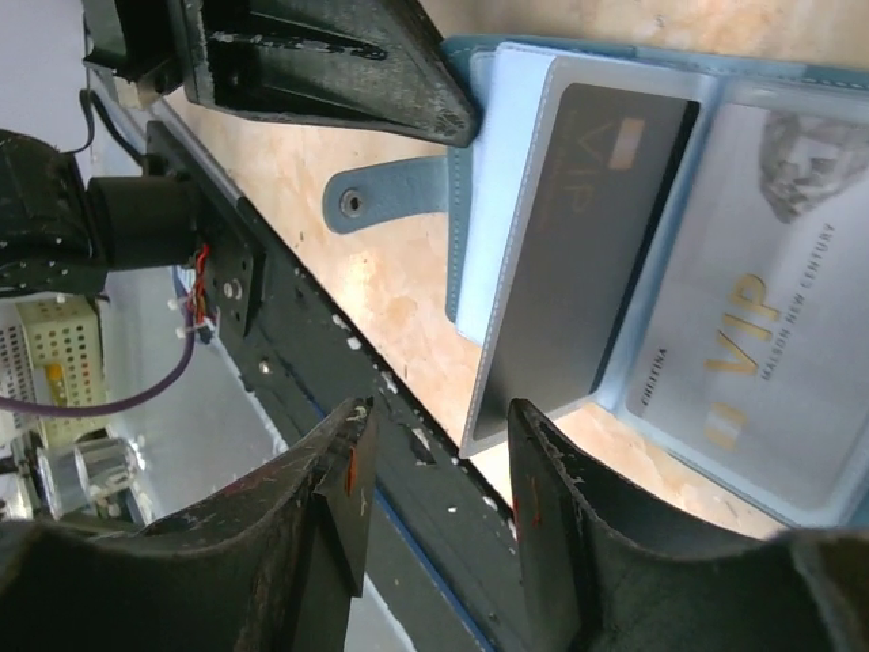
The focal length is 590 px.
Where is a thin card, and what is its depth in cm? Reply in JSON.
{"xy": [835, 203], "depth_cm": 13.1}
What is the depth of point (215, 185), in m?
0.39
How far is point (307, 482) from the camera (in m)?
0.09
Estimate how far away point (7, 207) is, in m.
0.31
